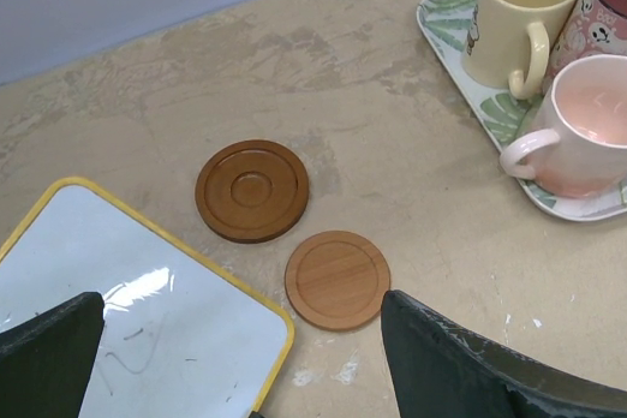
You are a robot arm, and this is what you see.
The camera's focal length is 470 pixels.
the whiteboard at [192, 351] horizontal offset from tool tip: left by 4.4 cm
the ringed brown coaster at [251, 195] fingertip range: 30.6 cm
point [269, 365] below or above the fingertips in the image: below
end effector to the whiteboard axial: 7.7 cm
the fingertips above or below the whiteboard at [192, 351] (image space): above
